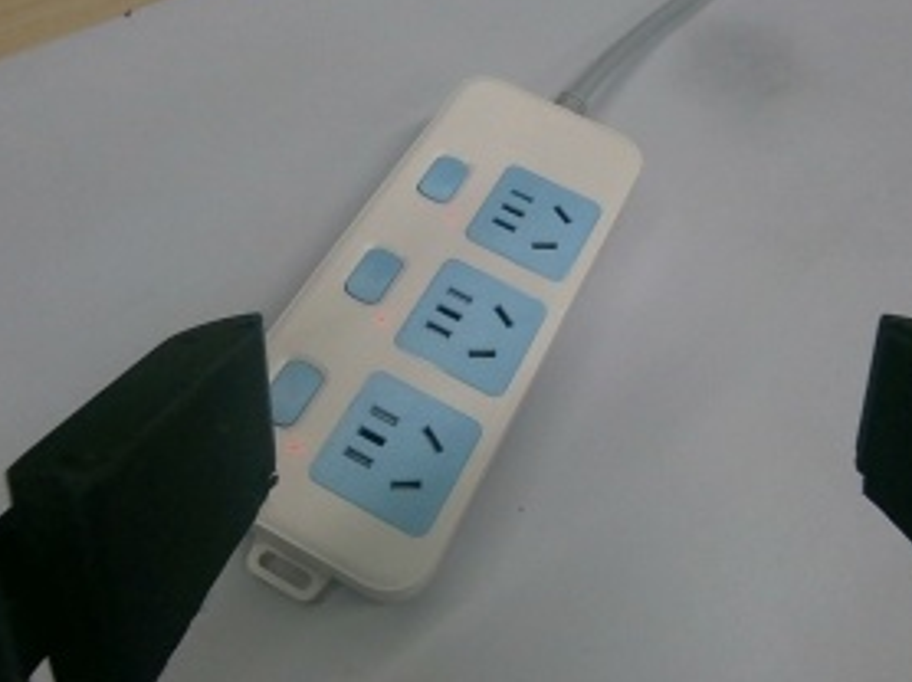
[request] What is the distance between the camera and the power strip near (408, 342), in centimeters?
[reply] about 20.0 cm
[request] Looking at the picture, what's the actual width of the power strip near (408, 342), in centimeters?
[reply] about 6.8 cm
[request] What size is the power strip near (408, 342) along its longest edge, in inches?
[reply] about 6.8 in
